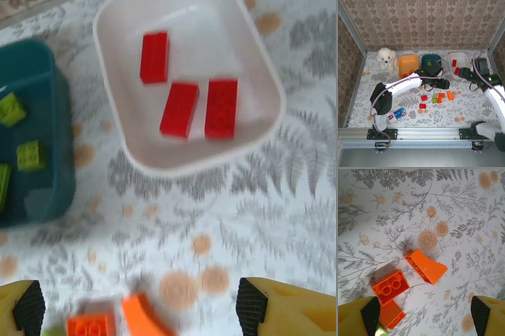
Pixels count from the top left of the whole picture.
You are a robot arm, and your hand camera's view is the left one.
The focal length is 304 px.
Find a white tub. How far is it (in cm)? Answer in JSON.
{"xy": [189, 169], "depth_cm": 28.4}
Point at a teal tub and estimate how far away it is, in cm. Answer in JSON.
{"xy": [63, 146], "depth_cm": 35.7}
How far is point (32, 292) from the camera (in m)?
0.084
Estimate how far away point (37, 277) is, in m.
0.373
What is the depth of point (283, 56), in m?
0.350
